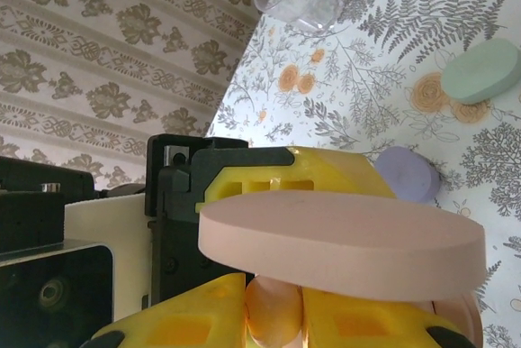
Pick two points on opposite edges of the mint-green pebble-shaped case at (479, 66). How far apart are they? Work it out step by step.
Physical span ≈ 4.3 cm
Opposite edges: (470, 49), (495, 95)
Span in pixels = √((495 - 470)² + (95 - 49)²) = 52 px
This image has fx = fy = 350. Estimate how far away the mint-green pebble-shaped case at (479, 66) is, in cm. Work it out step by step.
Depth = focal length · physical span / span in pixels = 350 · 4.3 / 52 = 28.9 cm
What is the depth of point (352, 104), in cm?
40.4
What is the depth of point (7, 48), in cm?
50.7
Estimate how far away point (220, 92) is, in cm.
71.2
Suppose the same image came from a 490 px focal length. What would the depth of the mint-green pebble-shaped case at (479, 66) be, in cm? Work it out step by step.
Depth = focal length · physical span / span in pixels = 490 · 4.3 / 52 = 40.5 cm
